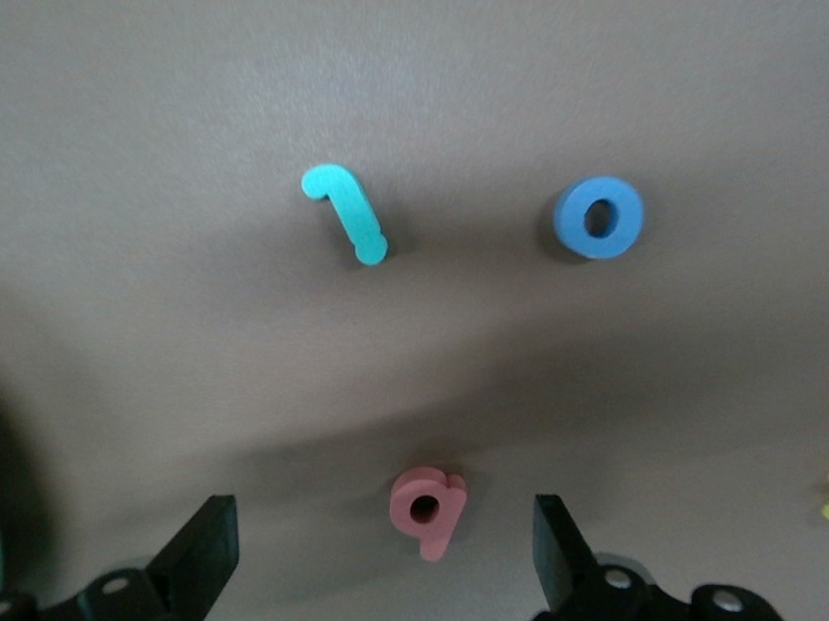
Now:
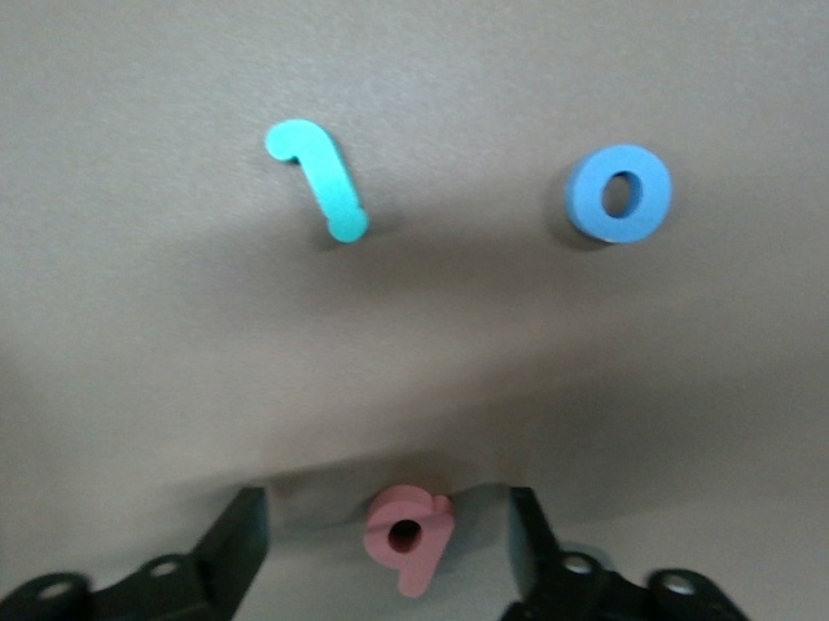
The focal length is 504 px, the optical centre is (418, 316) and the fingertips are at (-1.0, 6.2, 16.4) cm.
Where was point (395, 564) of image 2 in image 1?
[416, 533]
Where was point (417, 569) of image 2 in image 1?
[436, 537]
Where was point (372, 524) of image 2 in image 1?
[395, 499]
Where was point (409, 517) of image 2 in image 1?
[427, 493]
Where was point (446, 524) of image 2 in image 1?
[459, 498]
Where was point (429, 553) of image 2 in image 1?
[445, 523]
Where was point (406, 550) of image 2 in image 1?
[425, 521]
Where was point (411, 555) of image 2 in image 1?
[430, 525]
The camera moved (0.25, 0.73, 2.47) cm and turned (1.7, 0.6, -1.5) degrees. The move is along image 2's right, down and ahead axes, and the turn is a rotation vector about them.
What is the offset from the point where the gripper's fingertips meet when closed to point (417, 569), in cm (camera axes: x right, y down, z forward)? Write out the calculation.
In image 1: (436, 537)
Lens distortion: small
Corrected for the turn = (436, 537) rotated by (-1.7, -0.6, 1.5) degrees = (425, 555)
Disparity in y = 555 - 569 = -14 px
Pixels from centre = 555 - 316 = 239 px
Depth = (focal length * move down - pixels from centre * move ahead) / disparity = (504 * 0.73 - 239 * 2.47) / (-14) = (367.92 - 590.33) / (-14) = -222.41 / (-14) = 15.9 cm
Right of the camera = (x - centre x) * depth / focal length = (417 - 418) * 15.9 / 504 = 0.0 cm
Down from the camera = (y - centre y) * depth / focal length = (569 - 316) * 15.9 / 504 = 8.0 cm
Offset = (right, down, depth) - fingertips = (0.0, 8.0, 15.9) - (-1.0, 6.2, 16.4) = (1.0, 1.8, -0.5) cm
Between the fingers? no
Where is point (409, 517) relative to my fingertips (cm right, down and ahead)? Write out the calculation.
In image 1: (427, 493)
Lens distortion: small
Corrected for the turn = (427, 493) rotated by (-1.7, -0.6, 1.5) degrees = (417, 510)
Disparity in x = 417 - 409 = 8 px, too small to triangulate
Estimated depth ~ 14.8 cm
Right of the camera = (x - centre x) * depth / focal length = (409 - 418) * 14.8 / 504 = -0.3 cm
Down from the camera = (y - centre y) * depth / focal length = (517 - 316) * 14.8 / 504 = 5.9 cm
Offset = (right, down, depth) - fingertips = (-0.3, 5.9, 14.8) - (-1.0, 6.2, 16.4) = (0.7, -0.3, -1.6) cm
Between the fingers? yes
